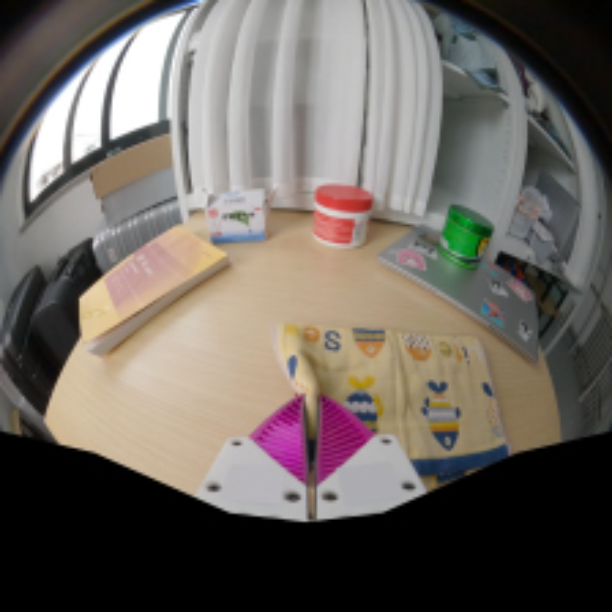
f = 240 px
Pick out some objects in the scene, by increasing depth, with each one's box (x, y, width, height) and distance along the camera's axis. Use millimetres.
gray laptop: [377, 227, 161, 136], 294 mm
yellow book: [79, 224, 151, 131], 298 mm
green can: [440, 205, 55, 63], 311 mm
white jar with red lid: [314, 186, 58, 63], 344 mm
small white box: [205, 189, 65, 54], 366 mm
silver suitcase: [93, 199, 90, 74], 550 mm

